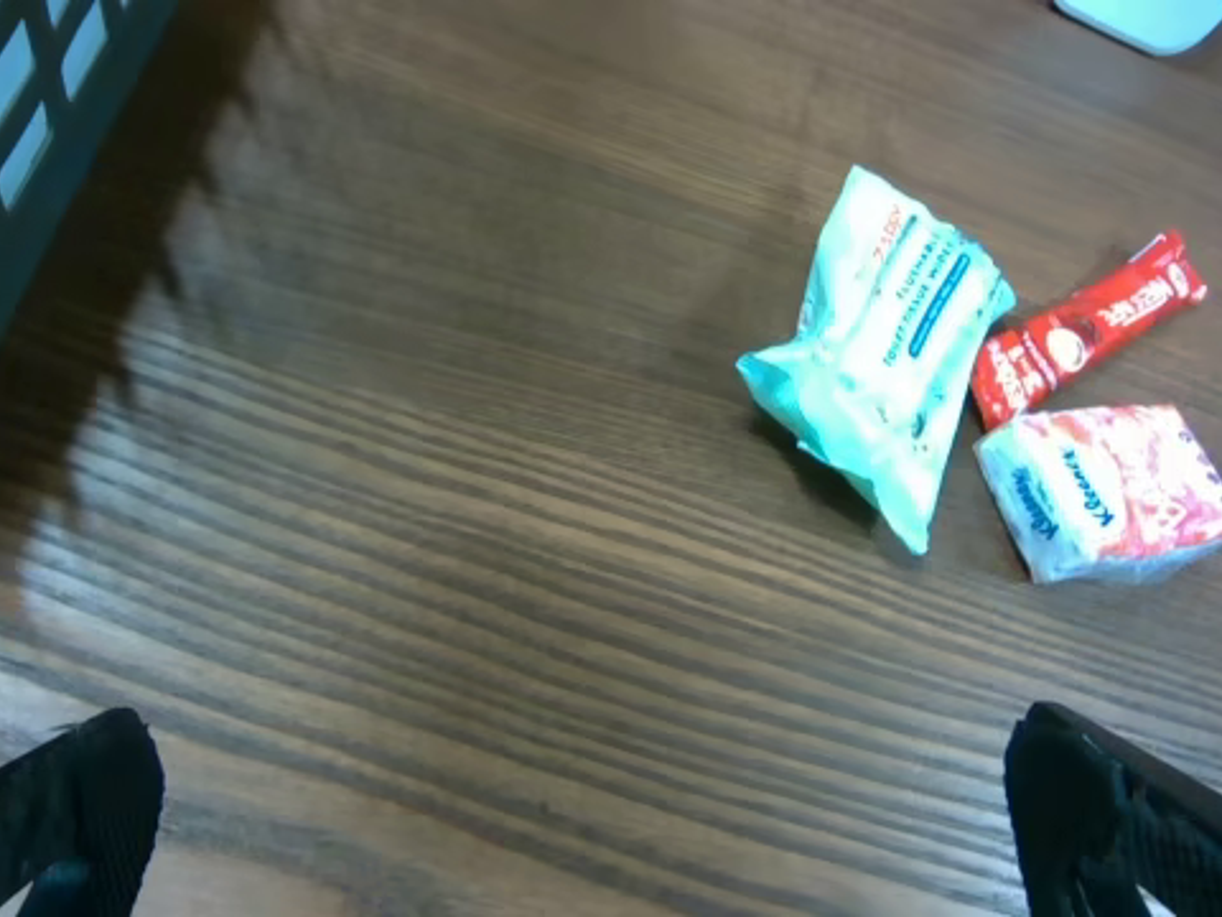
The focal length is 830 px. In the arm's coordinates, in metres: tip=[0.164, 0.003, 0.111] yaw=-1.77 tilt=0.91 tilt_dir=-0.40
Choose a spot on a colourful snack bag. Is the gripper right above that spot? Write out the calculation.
Colourful snack bag: at (1113, 500)
Spot straight below the gripper: (453, 795)
Gap right in the image: about 0.203 m
Gap up in the image: about 0.090 m
Image right, in the arm's axes = (cos(yaw), sin(yaw)) = (cos(-1.77), sin(-1.77)) = (-0.198, -0.980)
Image up, in the arm's axes = (-sin(yaw), cos(yaw)) = (0.980, -0.198)
Move = gap right * image right + gap up * image up = 0.203 * (-0.198, -0.980) + 0.090 * (0.980, -0.198) = (0.048, -0.217) m
Goal = tip + move = (0.164, 0.003) + (0.048, -0.217) = (0.212, -0.214) m
Distance to move = sqrt(0.048^2 + (-0.217)^2) = 0.222 m
Lined up (within 0.02 m)? 0.222 >= 0.02, so no
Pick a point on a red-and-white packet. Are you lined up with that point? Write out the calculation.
Red-and-white packet: at (1029, 360)
Spot straight below the gripper: (453, 795)
Gap right in the image: about 0.202 m
Gap up in the image: about 0.153 m
Image right, in the arm's axes = (cos(yaw), sin(yaw)) = (cos(-1.77), sin(-1.77)) = (-0.198, -0.980)
Image up, in the arm's axes = (-sin(yaw), cos(yaw)) = (0.980, -0.198)
Move = gap right * image right + gap up * image up = 0.202 * (-0.198, -0.980) + 0.153 * (0.980, -0.198) = (0.110, -0.228) m
Goal = tip + move = (0.164, 0.003) + (0.110, -0.228) = (0.274, -0.225) m
Distance to move = sqrt(0.110^2 + (-0.228)^2) = 0.253 m
Lined up (within 0.02 m)? 0.253 >= 0.02, so no
